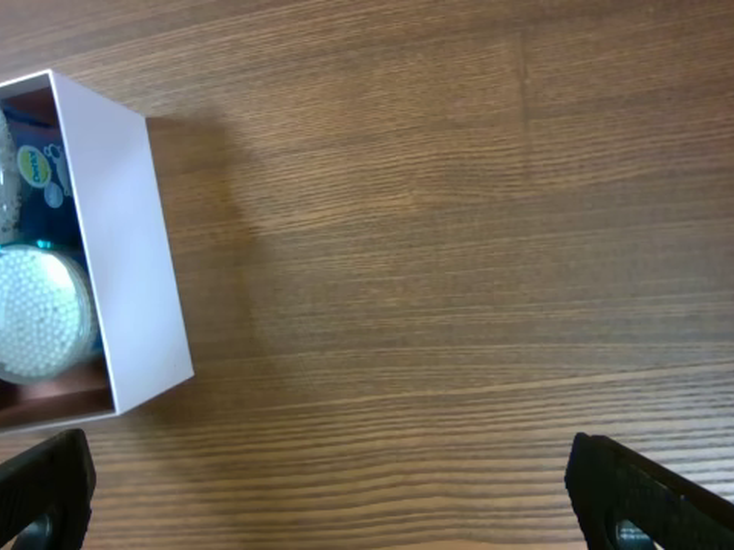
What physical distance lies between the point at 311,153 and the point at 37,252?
17.6 cm

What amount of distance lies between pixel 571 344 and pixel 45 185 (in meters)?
0.332

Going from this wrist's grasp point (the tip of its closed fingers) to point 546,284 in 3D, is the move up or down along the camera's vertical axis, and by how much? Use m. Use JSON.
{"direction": "up", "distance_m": 0.028}

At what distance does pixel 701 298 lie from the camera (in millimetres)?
312

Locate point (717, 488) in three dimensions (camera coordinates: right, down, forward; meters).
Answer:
(0.217, 0.132, 0.316)

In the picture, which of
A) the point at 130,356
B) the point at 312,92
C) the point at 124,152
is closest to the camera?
the point at 130,356

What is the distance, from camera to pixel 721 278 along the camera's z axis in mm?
311

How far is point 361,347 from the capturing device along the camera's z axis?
336 mm

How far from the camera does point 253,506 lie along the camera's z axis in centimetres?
35.0

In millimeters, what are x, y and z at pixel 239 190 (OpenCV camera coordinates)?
(-89, -59, 341)

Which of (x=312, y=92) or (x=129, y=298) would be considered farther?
(x=312, y=92)

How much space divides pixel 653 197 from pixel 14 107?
15.15 inches

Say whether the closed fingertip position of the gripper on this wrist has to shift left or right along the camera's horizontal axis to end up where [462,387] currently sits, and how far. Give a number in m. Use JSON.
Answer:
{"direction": "right", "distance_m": 0.067}

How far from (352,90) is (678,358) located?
0.879 ft

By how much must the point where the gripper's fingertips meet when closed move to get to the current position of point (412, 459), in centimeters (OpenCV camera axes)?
(3.5, 8.9, 24.1)

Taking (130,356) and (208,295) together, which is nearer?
(130,356)

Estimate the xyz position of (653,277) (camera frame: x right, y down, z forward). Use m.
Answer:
(0.177, 0.001, 0.315)

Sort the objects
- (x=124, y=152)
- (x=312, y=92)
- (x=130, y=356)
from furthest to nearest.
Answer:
1. (x=312, y=92)
2. (x=124, y=152)
3. (x=130, y=356)

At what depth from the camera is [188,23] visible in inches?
13.40

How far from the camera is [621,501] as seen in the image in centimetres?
8.2

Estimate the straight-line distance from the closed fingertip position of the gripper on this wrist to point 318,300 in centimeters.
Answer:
24.6

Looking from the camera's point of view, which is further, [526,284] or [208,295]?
[208,295]

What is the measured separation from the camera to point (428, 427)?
0.334 m

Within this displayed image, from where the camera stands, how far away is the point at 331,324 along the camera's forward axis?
33.8 centimetres

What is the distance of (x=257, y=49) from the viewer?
33.6cm

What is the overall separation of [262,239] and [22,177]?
14.4cm

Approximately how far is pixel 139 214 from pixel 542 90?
26.9 centimetres
